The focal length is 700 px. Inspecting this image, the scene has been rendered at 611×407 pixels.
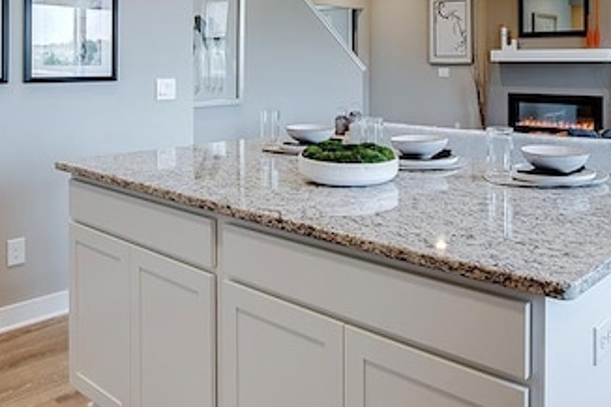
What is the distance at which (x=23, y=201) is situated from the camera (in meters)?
3.31

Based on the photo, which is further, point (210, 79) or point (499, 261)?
point (210, 79)

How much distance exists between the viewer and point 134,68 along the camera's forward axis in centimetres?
360

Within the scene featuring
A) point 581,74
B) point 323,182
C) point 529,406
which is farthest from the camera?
point 581,74

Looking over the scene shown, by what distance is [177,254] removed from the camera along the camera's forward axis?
6.28ft

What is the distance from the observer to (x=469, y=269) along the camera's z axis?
1.18 metres

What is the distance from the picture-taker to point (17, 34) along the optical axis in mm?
3152

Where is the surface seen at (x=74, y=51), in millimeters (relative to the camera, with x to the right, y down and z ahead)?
(-1081, -719, 3343)

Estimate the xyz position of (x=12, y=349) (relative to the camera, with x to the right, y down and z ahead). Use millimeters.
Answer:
(-1227, 608, 3118)

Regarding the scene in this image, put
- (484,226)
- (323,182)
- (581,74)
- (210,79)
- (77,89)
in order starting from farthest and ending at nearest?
(581,74) → (210,79) → (77,89) → (323,182) → (484,226)

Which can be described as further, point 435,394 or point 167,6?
point 167,6

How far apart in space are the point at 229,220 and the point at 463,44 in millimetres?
7294

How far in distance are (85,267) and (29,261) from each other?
3.92 feet

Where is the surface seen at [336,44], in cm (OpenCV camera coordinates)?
(32, -165, 713)

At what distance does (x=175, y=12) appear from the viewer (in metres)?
3.71

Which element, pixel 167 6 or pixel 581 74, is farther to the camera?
pixel 581 74

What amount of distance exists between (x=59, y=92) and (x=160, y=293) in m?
1.71

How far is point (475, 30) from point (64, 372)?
268 inches

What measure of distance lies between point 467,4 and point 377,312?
7637 millimetres

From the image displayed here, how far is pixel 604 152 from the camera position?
12.6 feet

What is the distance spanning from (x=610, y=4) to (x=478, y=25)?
1619mm

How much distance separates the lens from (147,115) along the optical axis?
3703 mm

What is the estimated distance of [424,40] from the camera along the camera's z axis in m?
8.80
